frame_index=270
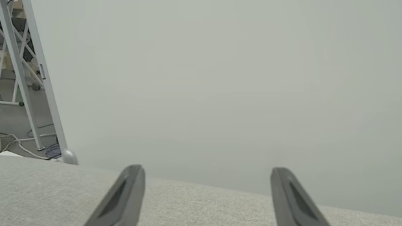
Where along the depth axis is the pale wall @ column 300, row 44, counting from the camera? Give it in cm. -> approx. 48.5 centimeters
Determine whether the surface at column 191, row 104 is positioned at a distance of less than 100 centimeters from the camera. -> yes
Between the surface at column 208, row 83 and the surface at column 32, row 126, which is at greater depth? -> the surface at column 32, row 126
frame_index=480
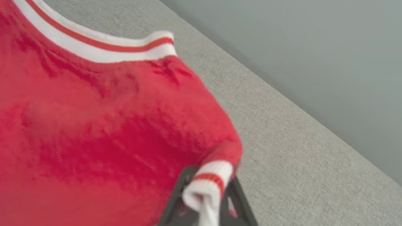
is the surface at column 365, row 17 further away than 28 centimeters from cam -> yes
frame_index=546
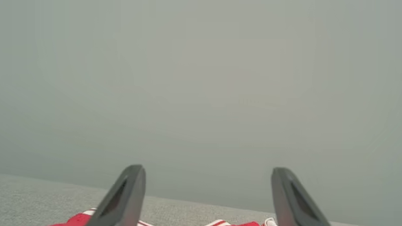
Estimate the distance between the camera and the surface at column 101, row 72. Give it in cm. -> approx. 57.9 centimeters
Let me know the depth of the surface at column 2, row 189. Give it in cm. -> approx. 37.9 centimeters
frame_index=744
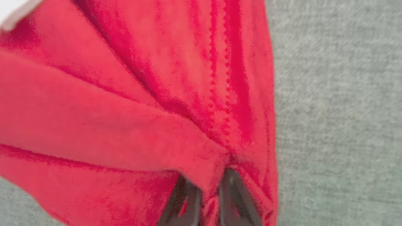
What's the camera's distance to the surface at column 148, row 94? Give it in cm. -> approx. 9.9 centimeters
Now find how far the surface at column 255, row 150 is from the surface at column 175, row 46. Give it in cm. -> approx. 3.9 centimeters
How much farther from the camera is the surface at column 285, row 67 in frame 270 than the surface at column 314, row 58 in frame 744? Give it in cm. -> 40.7 centimeters
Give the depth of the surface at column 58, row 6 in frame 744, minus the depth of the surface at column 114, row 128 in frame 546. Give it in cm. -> -51.5 centimeters
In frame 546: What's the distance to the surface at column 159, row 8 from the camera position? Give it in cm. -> approx. 52.9 centimeters
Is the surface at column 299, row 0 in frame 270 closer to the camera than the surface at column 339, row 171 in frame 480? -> no
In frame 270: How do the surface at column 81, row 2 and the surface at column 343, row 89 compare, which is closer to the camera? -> the surface at column 343, row 89
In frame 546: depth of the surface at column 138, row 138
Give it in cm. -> approx. 61.3 centimeters
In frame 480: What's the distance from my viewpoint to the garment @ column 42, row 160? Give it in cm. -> approx. 17.2 centimeters
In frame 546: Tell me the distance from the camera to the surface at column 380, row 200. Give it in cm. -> approx. 58.6 centimeters
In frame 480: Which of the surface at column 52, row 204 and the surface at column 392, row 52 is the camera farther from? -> the surface at column 392, row 52
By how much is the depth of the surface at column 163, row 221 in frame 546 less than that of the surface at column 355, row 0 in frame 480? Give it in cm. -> 7.9 centimeters
